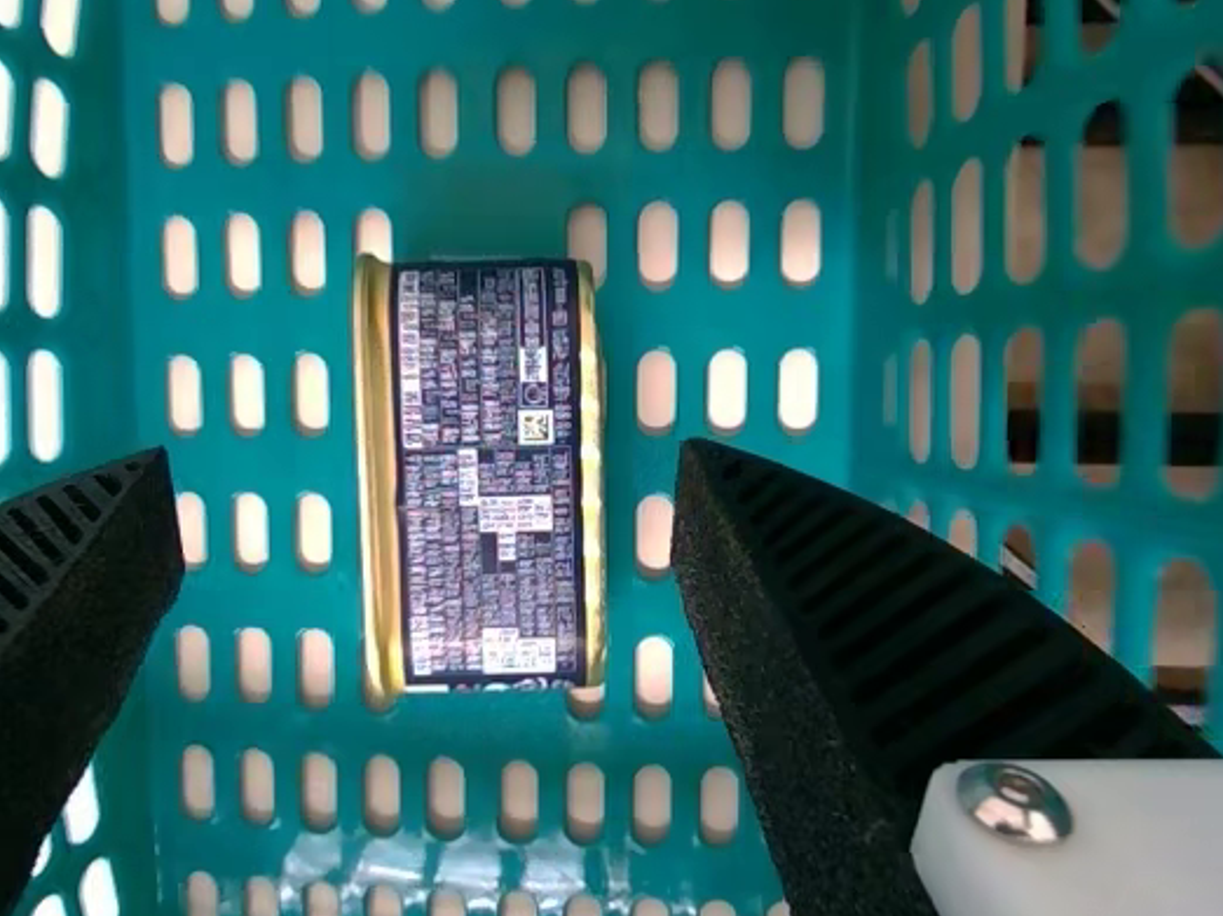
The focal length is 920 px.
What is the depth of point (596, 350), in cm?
19.0
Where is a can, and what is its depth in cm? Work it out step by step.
Location: (474, 354)
Endpoints: (475, 260), (487, 686)
Apparent size = sqrt((487 - 475)^2 + (686 - 260)^2) = 426 px
Real size ≈ 9.0 cm
Distance from the camera = focal length * real size / apparent size = 920 * 9.0 / 426 = 19.4 cm
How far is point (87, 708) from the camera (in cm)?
11.0
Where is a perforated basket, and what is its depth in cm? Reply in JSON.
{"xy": [38, 249], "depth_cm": 21.7}
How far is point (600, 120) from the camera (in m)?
0.238
